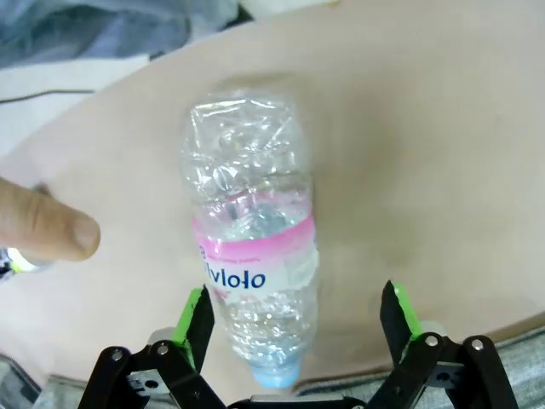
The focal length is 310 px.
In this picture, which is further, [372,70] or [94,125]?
[94,125]

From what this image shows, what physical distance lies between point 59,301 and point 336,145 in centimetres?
26.5

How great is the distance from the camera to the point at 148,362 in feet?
0.293

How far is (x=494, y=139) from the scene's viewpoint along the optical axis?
131 millimetres

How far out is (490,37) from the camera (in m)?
0.110

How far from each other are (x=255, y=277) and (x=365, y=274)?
0.267 ft

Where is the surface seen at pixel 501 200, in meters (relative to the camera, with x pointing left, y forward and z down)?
(-0.131, 0.144, -0.006)

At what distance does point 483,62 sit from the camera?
0.117 m

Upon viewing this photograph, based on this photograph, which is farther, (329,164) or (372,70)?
(329,164)

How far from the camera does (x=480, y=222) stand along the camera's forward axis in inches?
5.95

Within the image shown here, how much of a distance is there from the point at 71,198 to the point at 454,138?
0.231 metres

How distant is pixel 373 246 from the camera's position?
166 millimetres

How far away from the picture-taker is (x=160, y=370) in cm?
8.5

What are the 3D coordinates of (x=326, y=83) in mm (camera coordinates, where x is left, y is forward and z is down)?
(-26, 135, -58)

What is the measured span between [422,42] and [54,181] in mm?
233

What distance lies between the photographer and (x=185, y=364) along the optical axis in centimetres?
8.8

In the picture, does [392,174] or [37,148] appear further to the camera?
[37,148]

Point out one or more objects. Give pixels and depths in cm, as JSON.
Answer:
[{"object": "bottle", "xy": [251, 256], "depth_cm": 11.9}]
